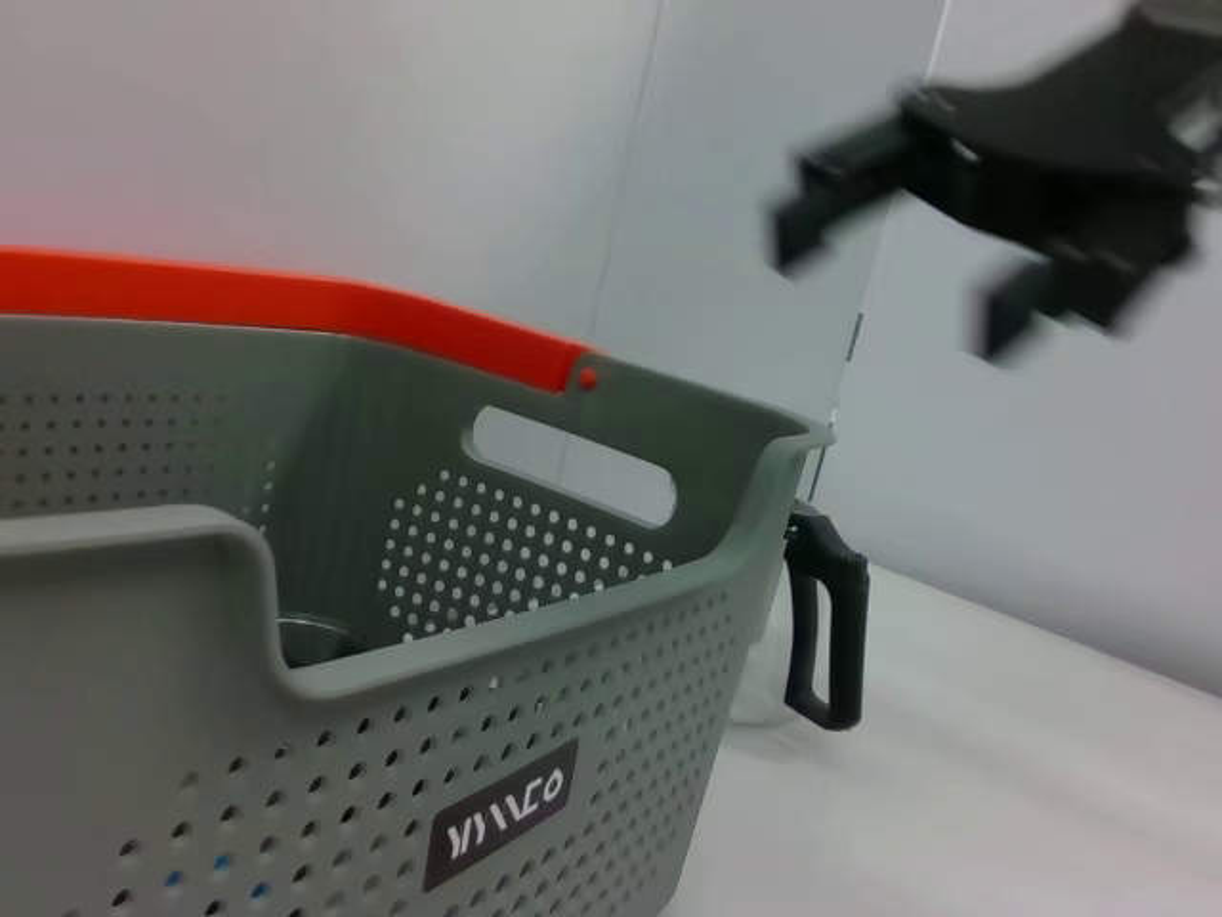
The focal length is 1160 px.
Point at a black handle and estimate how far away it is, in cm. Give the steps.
Pixel: (816, 554)
Edge pixels: (826, 516), (826, 728)
Span in the image = 728 - 516 = 212 px
Actual span ≈ 11.0 cm
Distance from the camera = focal length · actual span / span in the image = 1160 · 11.0 / 212 = 60.2 cm
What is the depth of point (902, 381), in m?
1.004
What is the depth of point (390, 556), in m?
0.540
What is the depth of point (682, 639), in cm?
35.8
